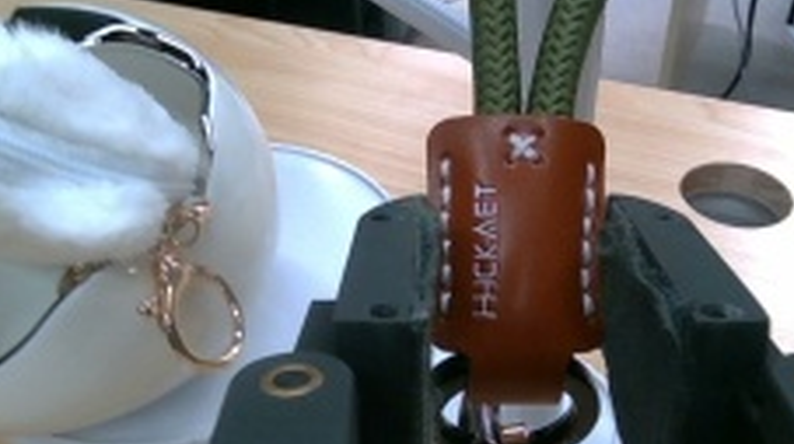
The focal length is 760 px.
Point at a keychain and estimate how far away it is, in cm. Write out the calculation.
Pixel: (515, 260)
Edge pixels: (434, 205), (600, 226)
Size in pixels = sqrt((600 - 434)**2 + (226 - 205)**2) = 167 px
Actual size ~ 2.2 cm
Distance = focal length * actual size / size in pixels = 760 * 2.2 / 167 = 10.0 cm
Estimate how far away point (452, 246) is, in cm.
9.8
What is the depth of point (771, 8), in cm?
199.2
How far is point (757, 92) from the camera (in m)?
1.656
